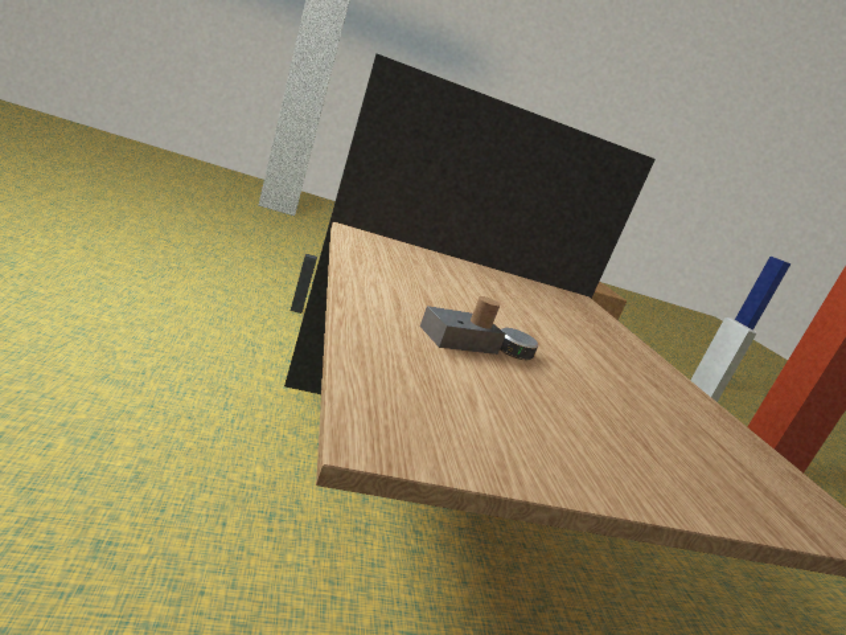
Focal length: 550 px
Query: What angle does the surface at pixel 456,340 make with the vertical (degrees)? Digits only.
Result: 0
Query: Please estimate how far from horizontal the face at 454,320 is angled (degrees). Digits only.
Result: 1
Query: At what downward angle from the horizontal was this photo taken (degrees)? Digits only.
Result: 19
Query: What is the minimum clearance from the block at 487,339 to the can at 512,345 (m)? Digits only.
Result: 0.016
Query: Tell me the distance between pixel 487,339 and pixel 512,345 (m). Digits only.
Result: 0.066
